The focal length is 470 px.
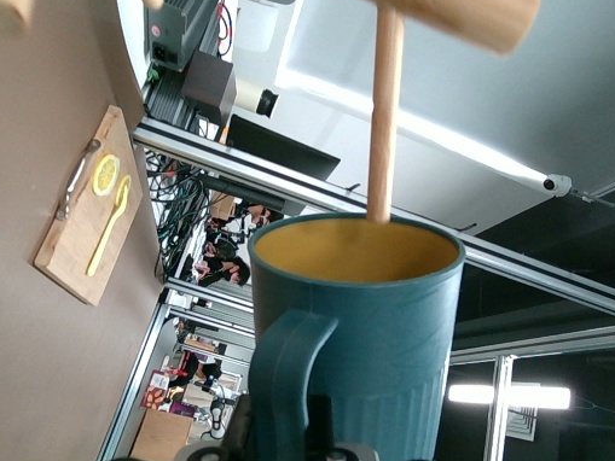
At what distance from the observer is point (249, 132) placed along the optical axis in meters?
1.293

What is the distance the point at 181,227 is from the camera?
5.348ft

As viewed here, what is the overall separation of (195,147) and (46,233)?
0.919 ft

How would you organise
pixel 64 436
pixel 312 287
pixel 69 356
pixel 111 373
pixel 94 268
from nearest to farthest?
pixel 312 287 → pixel 94 268 → pixel 69 356 → pixel 64 436 → pixel 111 373

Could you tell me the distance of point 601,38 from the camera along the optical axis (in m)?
2.623

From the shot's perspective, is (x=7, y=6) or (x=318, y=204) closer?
(x=7, y=6)

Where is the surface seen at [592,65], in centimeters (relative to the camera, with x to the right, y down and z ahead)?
(170.5, -98.5, 278.6)

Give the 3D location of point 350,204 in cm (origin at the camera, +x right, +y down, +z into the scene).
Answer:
(7.6, -4.5, 82.1)

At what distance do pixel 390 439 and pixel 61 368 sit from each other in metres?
0.853

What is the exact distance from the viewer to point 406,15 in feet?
0.520

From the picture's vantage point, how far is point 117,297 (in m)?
1.113

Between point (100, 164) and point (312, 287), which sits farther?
point (100, 164)

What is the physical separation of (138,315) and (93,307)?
0.635 m

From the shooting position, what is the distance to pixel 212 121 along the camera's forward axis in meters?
0.932

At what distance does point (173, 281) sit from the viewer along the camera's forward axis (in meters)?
1.874

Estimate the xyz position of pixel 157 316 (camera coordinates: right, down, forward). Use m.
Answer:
(-0.733, 0.424, 2.285)

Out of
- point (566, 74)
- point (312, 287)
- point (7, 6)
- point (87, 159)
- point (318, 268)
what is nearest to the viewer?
point (7, 6)

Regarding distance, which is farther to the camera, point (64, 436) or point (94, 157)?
point (64, 436)

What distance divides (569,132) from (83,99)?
3.490 m

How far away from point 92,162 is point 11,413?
380mm

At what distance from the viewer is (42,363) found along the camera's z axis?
0.727 metres

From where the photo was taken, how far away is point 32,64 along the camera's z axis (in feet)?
1.379

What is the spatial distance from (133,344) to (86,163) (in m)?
1.167
